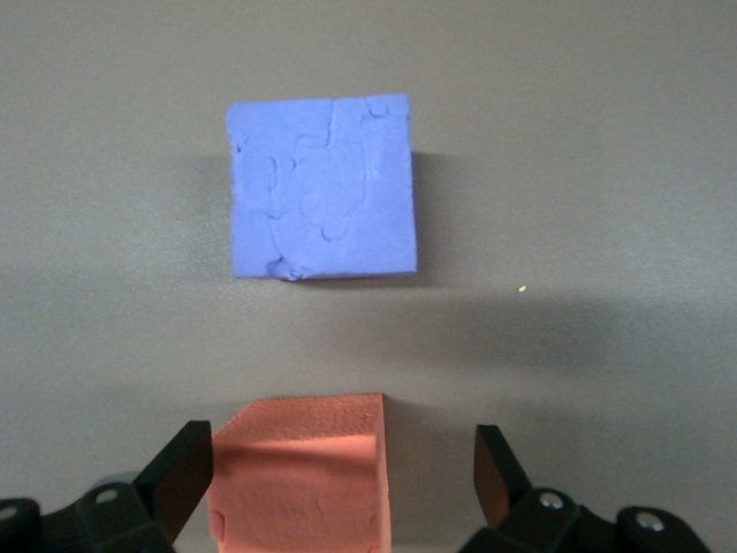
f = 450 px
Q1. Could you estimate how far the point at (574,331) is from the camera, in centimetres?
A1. approx. 20.2 centimetres

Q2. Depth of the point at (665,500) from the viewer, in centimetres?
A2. approx. 19.9 centimetres

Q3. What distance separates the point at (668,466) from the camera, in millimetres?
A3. approx. 199 millimetres

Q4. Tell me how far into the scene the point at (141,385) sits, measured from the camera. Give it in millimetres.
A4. approx. 210 millimetres

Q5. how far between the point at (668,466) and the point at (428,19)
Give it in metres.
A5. approx. 0.231 metres

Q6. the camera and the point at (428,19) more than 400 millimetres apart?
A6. no

